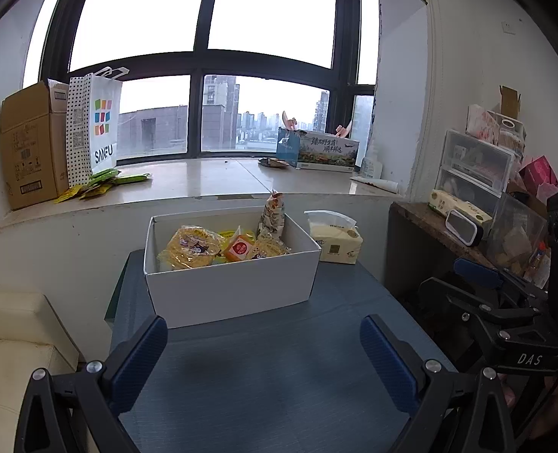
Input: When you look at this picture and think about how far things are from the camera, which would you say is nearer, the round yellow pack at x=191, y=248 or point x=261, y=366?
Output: point x=261, y=366
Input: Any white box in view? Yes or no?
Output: yes
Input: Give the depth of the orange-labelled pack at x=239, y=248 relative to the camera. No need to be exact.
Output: about 0.47 m
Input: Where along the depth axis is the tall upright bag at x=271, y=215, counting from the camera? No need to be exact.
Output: about 0.49 m
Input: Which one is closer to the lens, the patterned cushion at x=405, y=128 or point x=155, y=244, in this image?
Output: not visible
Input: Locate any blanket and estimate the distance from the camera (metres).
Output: not in the image
